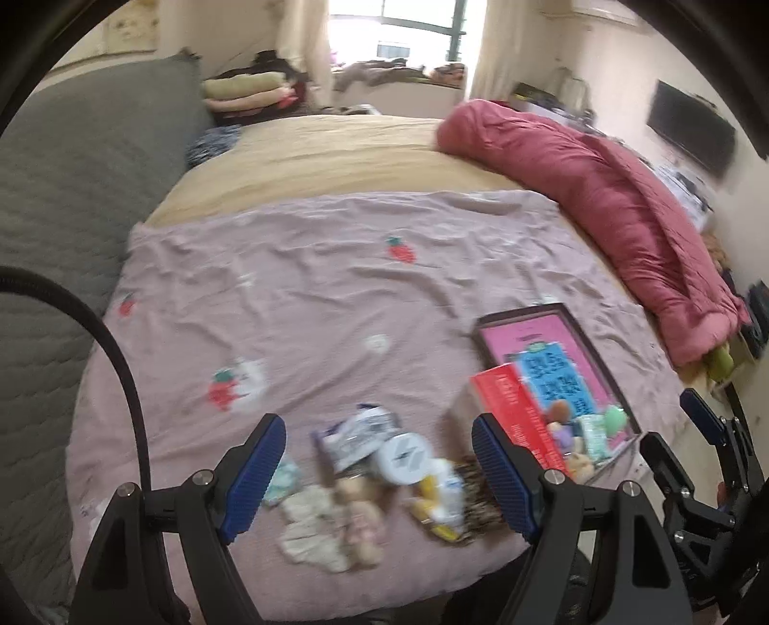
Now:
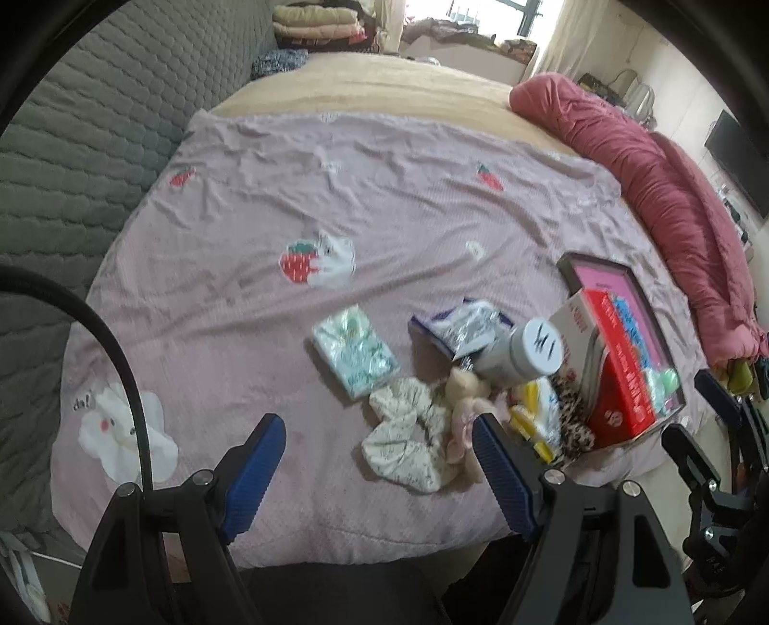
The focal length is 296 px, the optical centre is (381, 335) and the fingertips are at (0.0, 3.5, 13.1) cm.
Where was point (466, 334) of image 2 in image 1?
[351, 446]
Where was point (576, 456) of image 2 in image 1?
[485, 532]
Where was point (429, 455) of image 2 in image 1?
[334, 544]
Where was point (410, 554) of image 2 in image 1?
[342, 614]
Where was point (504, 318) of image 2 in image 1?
[396, 419]
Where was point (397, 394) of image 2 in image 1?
[301, 501]
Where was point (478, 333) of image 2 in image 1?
[364, 442]
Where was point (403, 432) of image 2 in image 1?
[310, 530]
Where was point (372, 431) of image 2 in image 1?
[285, 530]
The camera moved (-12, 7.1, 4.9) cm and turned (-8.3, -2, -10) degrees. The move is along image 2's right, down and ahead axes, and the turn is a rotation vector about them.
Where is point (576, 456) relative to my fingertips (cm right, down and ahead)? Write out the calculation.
Match in image 1: (485, 532)
Lens distortion: too large to triangulate
Depth ≈ 24.9 cm
Right of the camera ≈ 21.3 cm
Down from the camera ≈ 13.2 cm
Offset = (right, down, depth) - fingertips = (21.3, 13.2, 24.9) - (0.0, 3.5, 13.1) = (21.3, 9.7, 11.8) cm
Is that point where the fingertips would close? no
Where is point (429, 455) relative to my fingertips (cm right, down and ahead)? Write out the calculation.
Match in image 1: (334, 544)
Lens distortion: too large to triangulate
Depth ≈ 24.6 cm
Right of the camera ≈ 4.3 cm
Down from the camera ≈ 10.7 cm
Offset = (right, down, depth) - fingertips = (4.3, 10.7, 24.6) - (0.0, 3.5, 13.1) = (4.3, 7.2, 11.5) cm
Is that point where the fingertips would close? no
